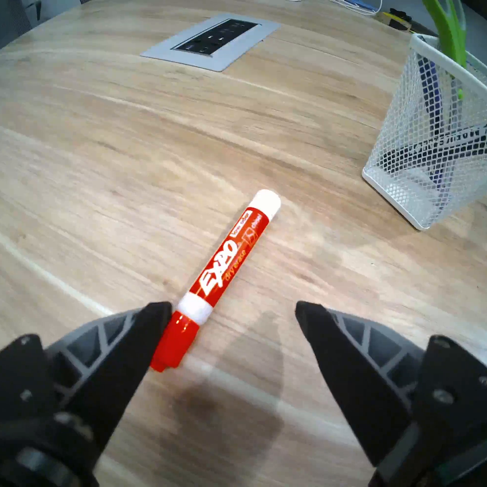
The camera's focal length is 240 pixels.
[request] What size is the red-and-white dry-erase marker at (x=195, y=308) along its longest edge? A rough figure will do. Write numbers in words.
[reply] twelve centimetres
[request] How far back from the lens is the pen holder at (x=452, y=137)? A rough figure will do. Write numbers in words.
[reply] eleven centimetres
